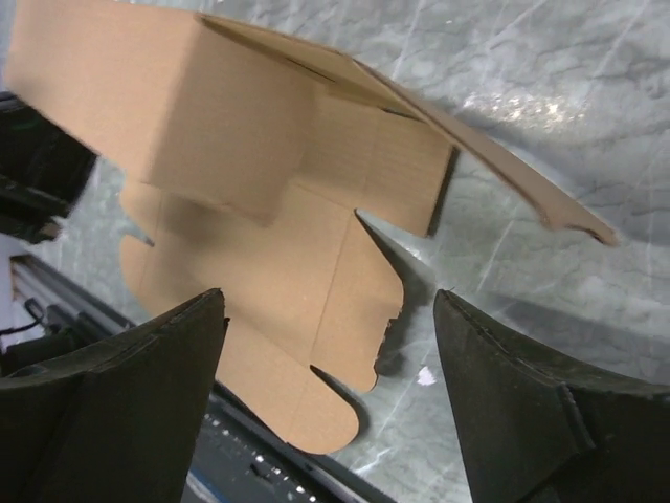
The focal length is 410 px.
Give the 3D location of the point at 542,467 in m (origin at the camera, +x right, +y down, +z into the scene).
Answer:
(0.033, 0.036, 0.067)

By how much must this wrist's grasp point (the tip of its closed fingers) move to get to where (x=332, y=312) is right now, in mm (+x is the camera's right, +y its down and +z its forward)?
(0, 15, 67)

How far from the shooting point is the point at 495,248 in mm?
159

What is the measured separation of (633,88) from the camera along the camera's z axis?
12.6cm

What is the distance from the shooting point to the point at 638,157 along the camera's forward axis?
127 mm

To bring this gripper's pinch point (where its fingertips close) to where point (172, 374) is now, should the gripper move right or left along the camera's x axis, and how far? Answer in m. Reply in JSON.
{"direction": "left", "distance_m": 0.037}

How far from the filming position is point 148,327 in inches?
4.12

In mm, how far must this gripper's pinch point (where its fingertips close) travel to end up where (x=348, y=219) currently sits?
63

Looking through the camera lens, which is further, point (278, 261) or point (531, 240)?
point (278, 261)

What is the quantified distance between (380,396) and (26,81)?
0.23 meters

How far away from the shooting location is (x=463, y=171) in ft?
0.54

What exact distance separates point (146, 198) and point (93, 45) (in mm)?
198

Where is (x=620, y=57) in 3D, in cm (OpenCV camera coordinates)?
(8.7, -6.0, 12.7)

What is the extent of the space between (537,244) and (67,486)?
0.15m

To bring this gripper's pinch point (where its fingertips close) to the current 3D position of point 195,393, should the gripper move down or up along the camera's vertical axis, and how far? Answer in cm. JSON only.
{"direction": "down", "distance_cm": 2.3}

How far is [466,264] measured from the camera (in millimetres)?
168

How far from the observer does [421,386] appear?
0.19m

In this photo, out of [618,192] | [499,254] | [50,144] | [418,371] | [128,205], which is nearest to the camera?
[618,192]

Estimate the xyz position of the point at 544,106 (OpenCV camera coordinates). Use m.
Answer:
(0.070, -0.050, 0.142)

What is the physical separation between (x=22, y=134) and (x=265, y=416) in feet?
0.70

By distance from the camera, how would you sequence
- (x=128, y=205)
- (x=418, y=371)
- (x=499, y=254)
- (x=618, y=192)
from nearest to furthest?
1. (x=618, y=192)
2. (x=499, y=254)
3. (x=418, y=371)
4. (x=128, y=205)

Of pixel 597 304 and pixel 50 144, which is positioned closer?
pixel 597 304

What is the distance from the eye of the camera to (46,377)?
0.07 meters

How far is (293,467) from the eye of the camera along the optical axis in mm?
262

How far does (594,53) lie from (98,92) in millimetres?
172

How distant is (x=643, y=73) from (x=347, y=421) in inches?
7.69
